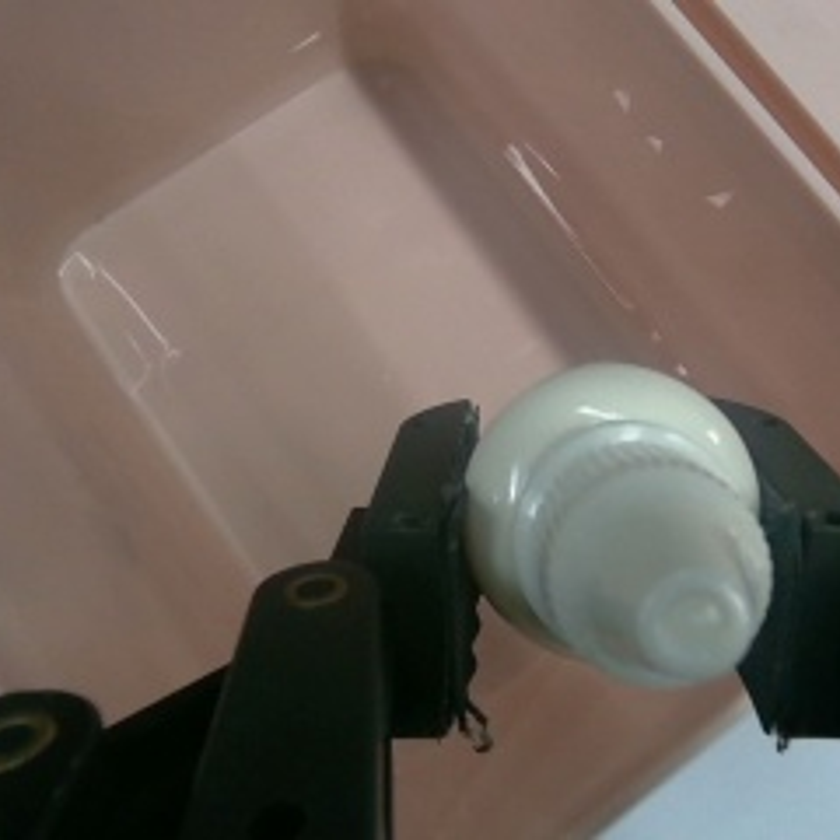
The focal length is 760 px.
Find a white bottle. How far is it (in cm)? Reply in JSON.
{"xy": [603, 519], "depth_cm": 7.3}
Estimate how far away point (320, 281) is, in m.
0.253
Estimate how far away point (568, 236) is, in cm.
25.3
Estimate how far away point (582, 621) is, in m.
0.072
